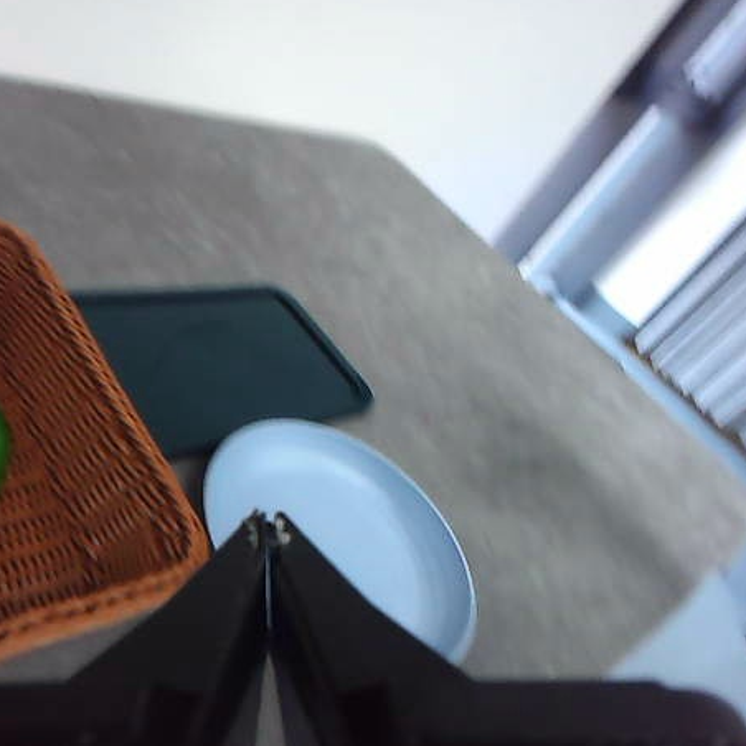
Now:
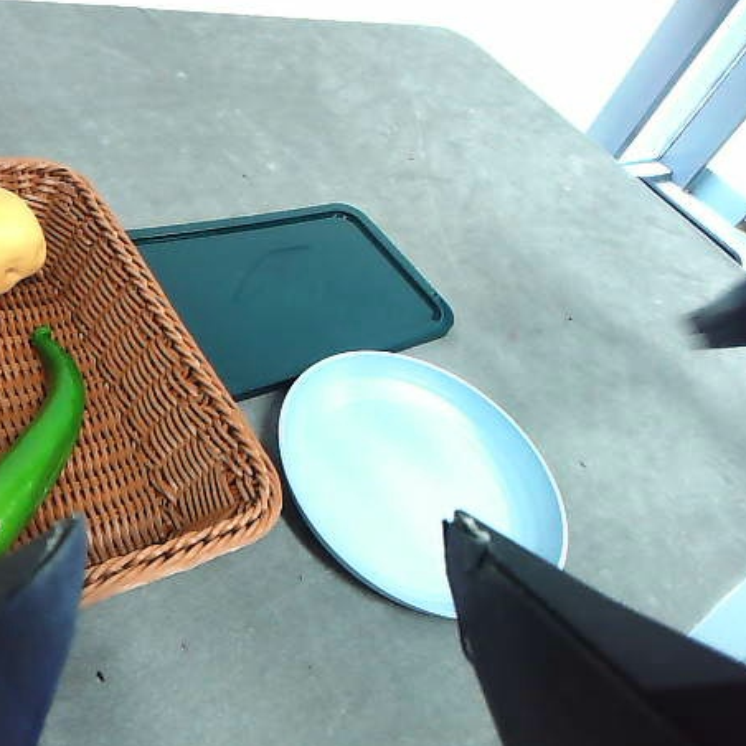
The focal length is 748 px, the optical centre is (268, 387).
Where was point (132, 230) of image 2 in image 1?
[71, 291]
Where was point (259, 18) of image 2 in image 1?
[200, 113]
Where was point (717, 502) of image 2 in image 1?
[609, 586]
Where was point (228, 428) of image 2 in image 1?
[158, 485]
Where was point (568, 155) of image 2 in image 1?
[476, 263]
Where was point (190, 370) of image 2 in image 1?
[123, 427]
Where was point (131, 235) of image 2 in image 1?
[71, 294]
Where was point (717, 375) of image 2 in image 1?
[606, 466]
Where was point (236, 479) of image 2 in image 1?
[163, 536]
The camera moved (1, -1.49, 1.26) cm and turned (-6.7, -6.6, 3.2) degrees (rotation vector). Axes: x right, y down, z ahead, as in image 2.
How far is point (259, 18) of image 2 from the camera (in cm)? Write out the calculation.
In image 1: (200, 113)
Lens distortion: small
With the camera's turn undone = (200, 113) rotated by (6.7, 6.6, -3.2) degrees = (267, 13)
Parallax in x = 267 − 259 = 8 px, too small to triangulate
Depth by eye ≈ 92.1 cm
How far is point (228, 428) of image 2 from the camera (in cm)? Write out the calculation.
In image 1: (158, 485)
Lens distortion: small
With the camera's turn undone = (158, 485) rotated by (6.7, 6.6, -3.2) degrees = (249, 400)
Parallax in y = 400 − 428 = -28 px
Pixels from centre = 400 − 387 = 13 px
Depth = (focal length × move down − pixels from centre × move ahead) / parallax = (748 × (-1.49) − 13 × 1.26) / (-28) = (-1114.52 − 16.38) / (-28) = -1130.9 / (-28) = 40.4 cm
